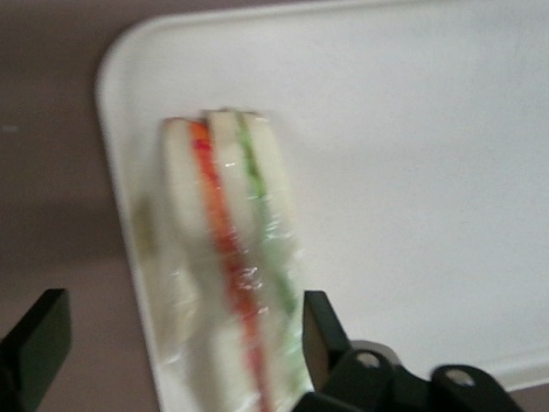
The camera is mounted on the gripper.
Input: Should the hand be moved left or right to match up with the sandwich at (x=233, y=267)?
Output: From what I can see, right.
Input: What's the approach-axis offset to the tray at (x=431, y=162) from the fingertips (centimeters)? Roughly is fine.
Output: 9 cm forward.
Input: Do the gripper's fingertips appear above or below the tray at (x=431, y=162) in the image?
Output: The gripper's fingertips appear below the tray at (x=431, y=162) in the image.
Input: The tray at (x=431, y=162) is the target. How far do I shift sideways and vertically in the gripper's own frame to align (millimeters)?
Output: The gripper should go 126 mm to the right and 34 mm up.
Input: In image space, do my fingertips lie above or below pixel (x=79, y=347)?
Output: In the photo, the fingertips are above pixel (x=79, y=347).
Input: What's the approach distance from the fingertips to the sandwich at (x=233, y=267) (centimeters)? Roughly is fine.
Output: About 2 cm along the axis.
